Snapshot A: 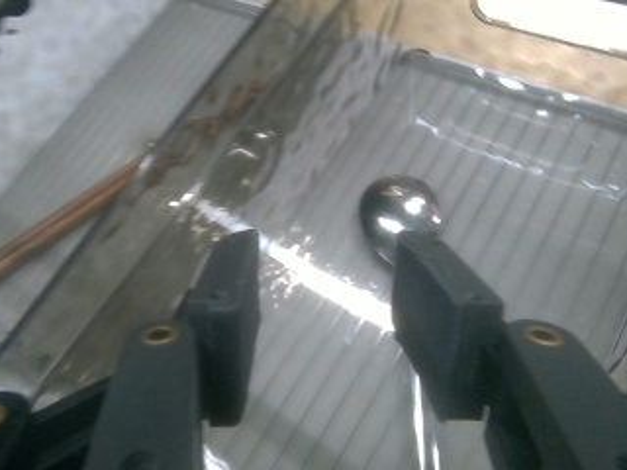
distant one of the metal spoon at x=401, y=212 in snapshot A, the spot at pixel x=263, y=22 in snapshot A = The metal spoon at x=401, y=212 in snapshot A
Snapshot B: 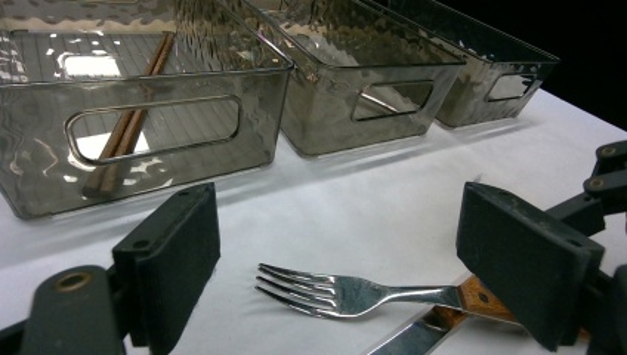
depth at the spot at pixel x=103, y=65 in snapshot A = 284 millimetres
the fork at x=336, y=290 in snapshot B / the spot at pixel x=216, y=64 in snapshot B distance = 225 millimetres
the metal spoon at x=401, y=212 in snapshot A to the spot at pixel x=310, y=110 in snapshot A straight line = 65 millimetres
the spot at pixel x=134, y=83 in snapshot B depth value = 145 millimetres
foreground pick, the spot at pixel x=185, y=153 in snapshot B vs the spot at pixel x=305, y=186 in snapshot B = The spot at pixel x=185, y=153 in snapshot B
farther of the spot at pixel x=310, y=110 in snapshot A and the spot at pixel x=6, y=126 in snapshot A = The spot at pixel x=6, y=126 in snapshot A
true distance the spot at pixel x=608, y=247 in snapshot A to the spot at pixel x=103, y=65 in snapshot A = 314 millimetres
